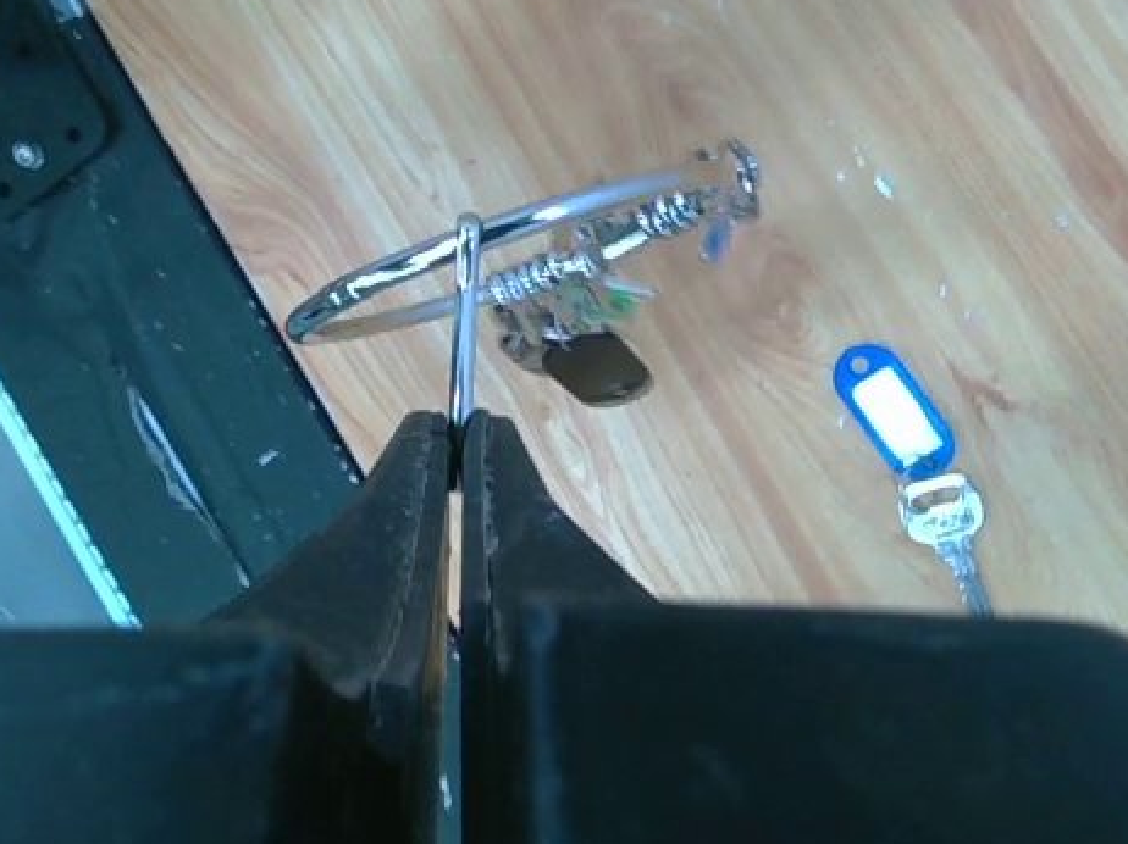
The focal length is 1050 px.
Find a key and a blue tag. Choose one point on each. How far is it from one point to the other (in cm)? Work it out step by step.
Key: at (941, 501), depth ≈ 34.4 cm
Blue tag: at (885, 398), depth ≈ 34.4 cm
Offset across the image ≈ 3.9 cm
Depth offset = 34.4 - 34.4 = 0.0 cm
Total distance = √(offset across the image² + depth offset²) = √(3.9² + 0.0²) = 3.9 cm
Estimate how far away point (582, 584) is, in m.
0.084
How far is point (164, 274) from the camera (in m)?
0.415
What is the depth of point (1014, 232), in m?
0.330
